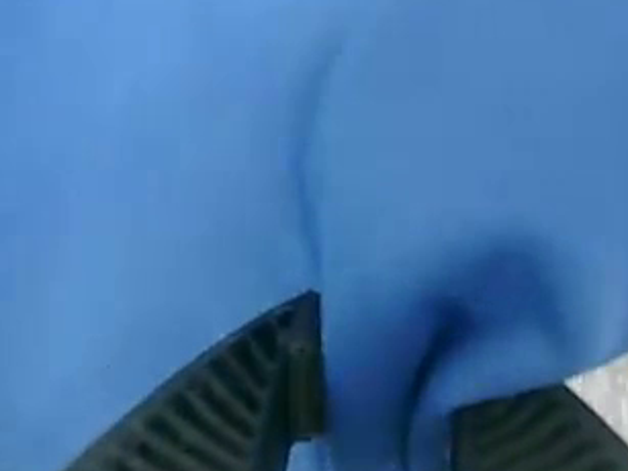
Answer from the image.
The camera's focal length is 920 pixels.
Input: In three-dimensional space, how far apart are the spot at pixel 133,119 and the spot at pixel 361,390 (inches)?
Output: ~2.3 inches.
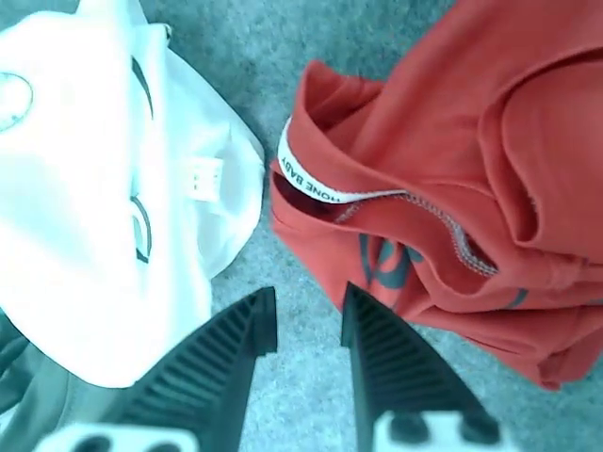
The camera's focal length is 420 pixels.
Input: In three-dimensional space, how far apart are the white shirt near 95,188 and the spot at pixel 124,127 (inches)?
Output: ~0.9 inches.
